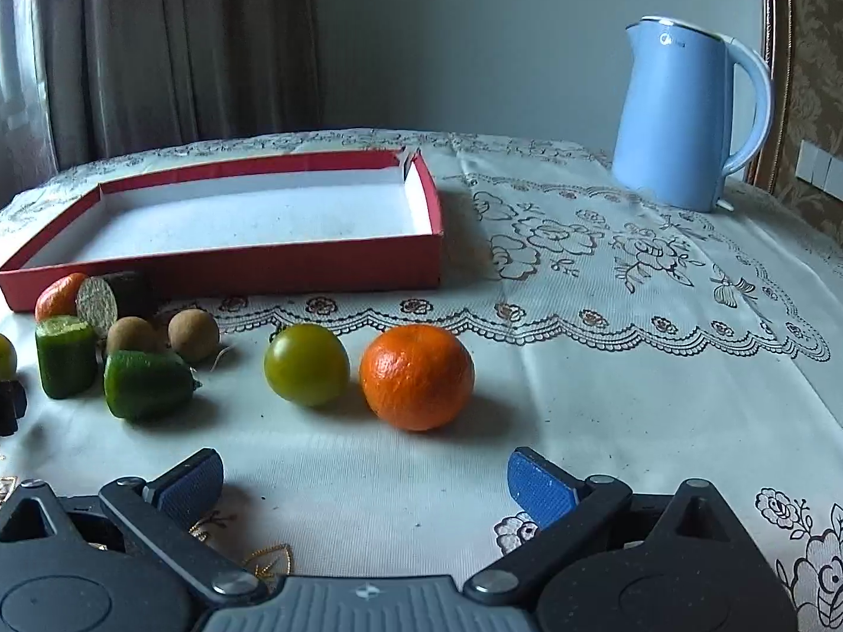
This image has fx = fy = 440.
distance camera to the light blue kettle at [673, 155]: 15.2 in.
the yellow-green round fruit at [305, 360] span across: 1.4 in.
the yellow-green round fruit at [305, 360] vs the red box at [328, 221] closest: The yellow-green round fruit.
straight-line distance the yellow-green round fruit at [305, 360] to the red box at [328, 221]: 7.6 in.
